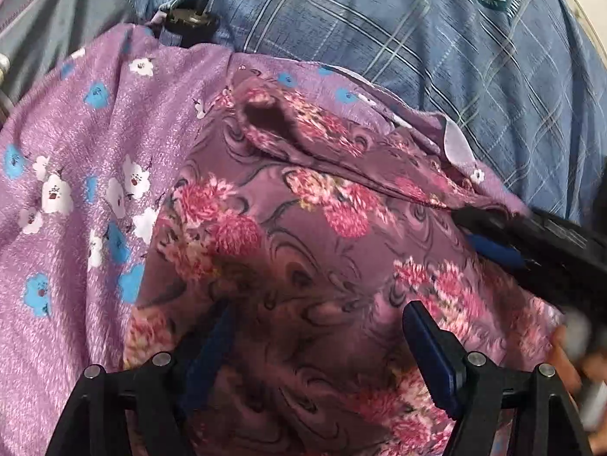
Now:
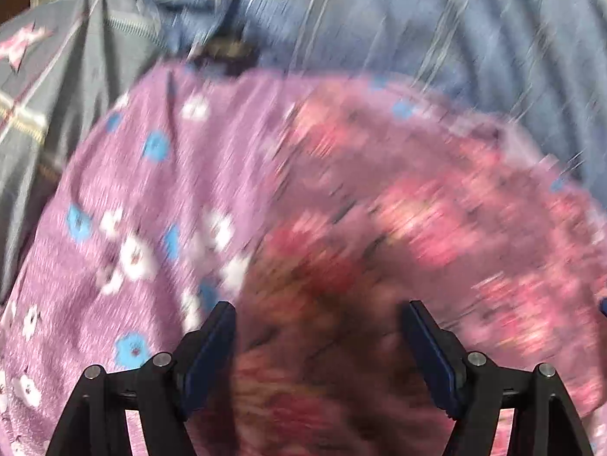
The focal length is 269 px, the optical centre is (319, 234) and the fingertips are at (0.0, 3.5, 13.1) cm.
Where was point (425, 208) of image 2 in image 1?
[340, 181]
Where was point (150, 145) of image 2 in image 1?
[92, 93]
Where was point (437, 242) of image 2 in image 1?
[351, 214]
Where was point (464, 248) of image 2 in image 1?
[380, 225]
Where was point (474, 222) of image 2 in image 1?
[392, 203]
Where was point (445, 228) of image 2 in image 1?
[360, 203]
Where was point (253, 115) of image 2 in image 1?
[197, 77]
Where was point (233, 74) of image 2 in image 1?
[189, 42]
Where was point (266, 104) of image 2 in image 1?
[211, 69]
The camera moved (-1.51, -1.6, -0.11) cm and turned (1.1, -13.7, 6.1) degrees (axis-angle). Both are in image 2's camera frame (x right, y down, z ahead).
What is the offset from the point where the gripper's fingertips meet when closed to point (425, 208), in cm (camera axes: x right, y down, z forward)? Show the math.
Match in image 1: (340, 181)
Lens distortion: small
Without the rotation = (340, 181) rotated by (-1.1, 13.7, -6.1) degrees = (401, 178)
Parallax in y = 178 - 208 = -30 px
Pixels from centre = 178 - 234 = -56 px
Depth = (focal length * move down - pixels from centre * move ahead) / parallax = (269 * (-1.6) - (-56) * (-0.11)) / (-30) = (-430.4 - 6.16) / (-30) = -436.56 / (-30) = 14.6 cm
Right of the camera ≈ 6.0 cm
Down from the camera ≈ -1.5 cm
Offset = (right, down, depth) - fingertips = (6.0, -1.5, 14.6) - (0.0, 3.5, 13.1) = (6.0, -5.0, 1.5) cm
Between the fingers? no
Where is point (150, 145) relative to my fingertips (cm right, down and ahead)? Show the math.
Match in image 1: (92, 93)
Lens distortion: too large to triangulate
Depth ≈ 14.9 cm
Right of the camera ≈ -11.5 cm
Down from the camera ≈ -6.1 cm
Offset = (right, down, depth) - fingertips = (-11.5, -6.1, 14.9) - (0.0, 3.5, 13.1) = (-11.5, -9.6, 1.8) cm
Between the fingers? no
